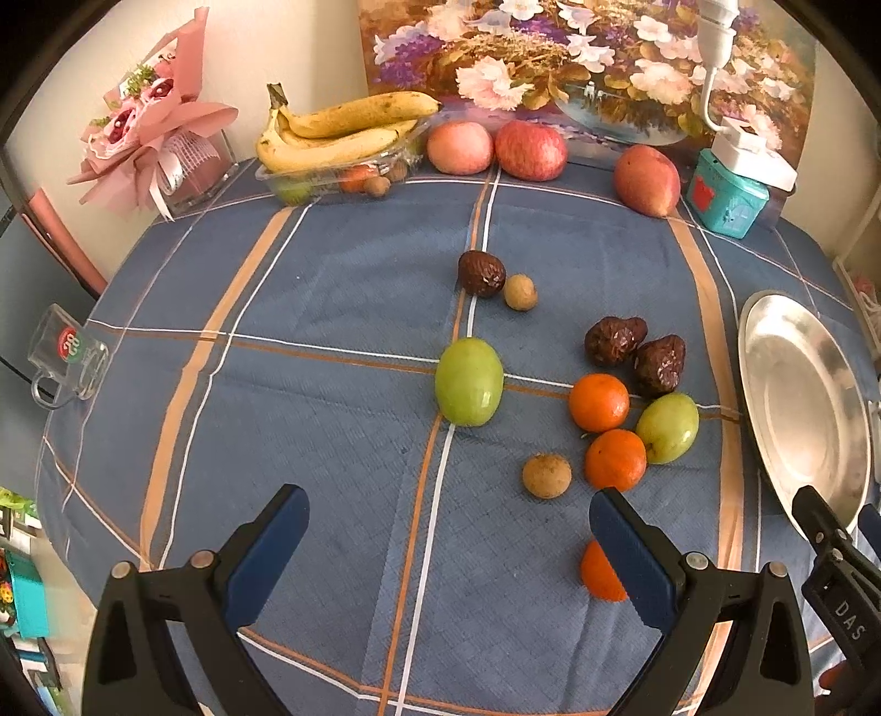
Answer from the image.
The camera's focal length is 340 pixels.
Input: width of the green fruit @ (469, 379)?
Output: Somewhere near 38 mm.
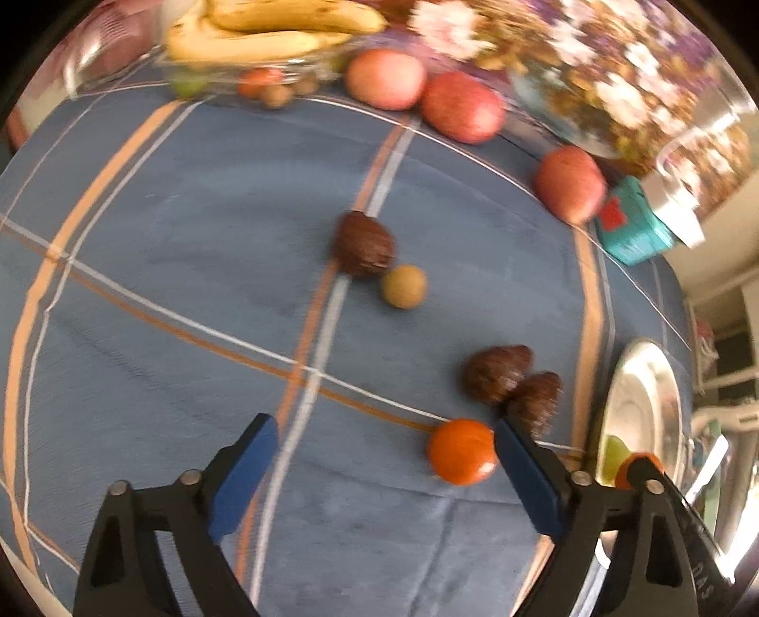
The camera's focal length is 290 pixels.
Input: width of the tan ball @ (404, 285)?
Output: Somewhere near 25 mm.
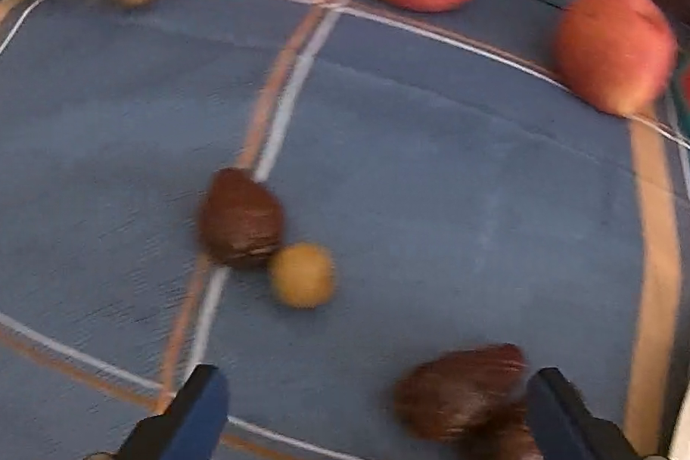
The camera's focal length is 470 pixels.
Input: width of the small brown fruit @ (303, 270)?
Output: Somewhere near 24 mm.
